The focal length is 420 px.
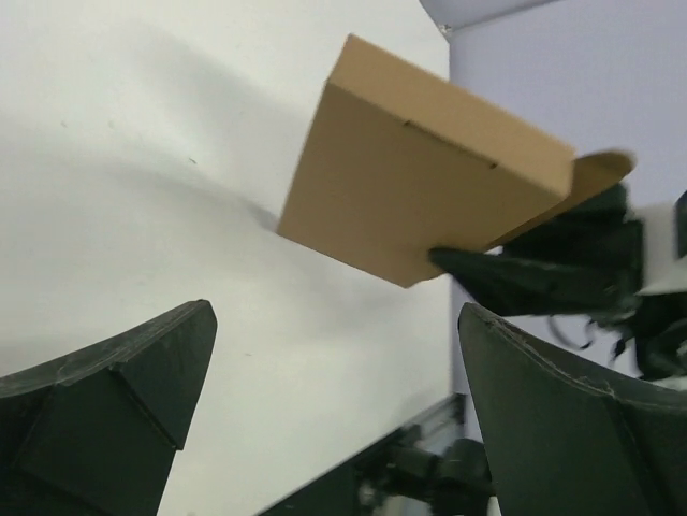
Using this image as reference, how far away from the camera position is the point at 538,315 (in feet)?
0.97

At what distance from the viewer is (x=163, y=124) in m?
0.30

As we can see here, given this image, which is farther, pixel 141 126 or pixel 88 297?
pixel 141 126

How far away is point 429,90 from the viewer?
0.20 meters

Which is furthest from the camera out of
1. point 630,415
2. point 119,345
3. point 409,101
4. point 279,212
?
point 279,212

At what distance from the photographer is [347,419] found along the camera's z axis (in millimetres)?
503

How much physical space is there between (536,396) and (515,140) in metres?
0.15

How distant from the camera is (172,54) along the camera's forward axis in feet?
1.02

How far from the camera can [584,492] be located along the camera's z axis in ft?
0.24

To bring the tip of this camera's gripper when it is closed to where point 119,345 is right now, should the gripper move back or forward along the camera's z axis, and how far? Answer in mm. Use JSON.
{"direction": "back", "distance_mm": 50}

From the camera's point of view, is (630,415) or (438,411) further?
(438,411)

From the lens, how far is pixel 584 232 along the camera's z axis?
0.931 ft

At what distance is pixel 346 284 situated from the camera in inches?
19.89

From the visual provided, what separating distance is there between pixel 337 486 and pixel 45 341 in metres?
0.36

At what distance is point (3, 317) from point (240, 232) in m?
0.18

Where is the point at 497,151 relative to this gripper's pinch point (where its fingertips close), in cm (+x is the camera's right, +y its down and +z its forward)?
(7.5, -6.9, 4.9)

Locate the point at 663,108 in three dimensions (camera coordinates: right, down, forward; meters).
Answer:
(0.520, -0.253, 0.683)

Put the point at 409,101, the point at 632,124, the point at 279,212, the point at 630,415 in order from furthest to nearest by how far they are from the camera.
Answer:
the point at 632,124 > the point at 279,212 > the point at 409,101 > the point at 630,415

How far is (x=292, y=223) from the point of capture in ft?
1.11

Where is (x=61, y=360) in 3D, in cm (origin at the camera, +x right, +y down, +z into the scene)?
(-6.2, 2.1, 9.0)

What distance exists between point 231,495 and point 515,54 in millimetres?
883

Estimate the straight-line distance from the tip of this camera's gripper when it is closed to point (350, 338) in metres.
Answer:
0.37

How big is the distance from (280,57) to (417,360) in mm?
479

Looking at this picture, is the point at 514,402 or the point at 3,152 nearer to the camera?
the point at 514,402

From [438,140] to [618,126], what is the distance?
69.6 centimetres

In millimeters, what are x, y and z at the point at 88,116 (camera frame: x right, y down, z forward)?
(-163, -91, 261)

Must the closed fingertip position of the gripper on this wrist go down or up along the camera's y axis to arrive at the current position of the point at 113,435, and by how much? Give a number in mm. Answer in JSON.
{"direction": "down", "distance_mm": 21}
